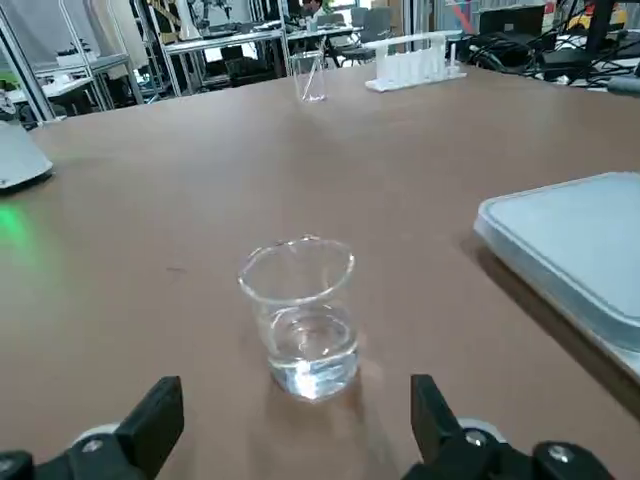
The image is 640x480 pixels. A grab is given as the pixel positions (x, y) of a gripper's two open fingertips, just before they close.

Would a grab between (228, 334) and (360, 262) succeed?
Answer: Yes

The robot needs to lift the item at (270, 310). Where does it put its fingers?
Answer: [[228, 315], [374, 286]]

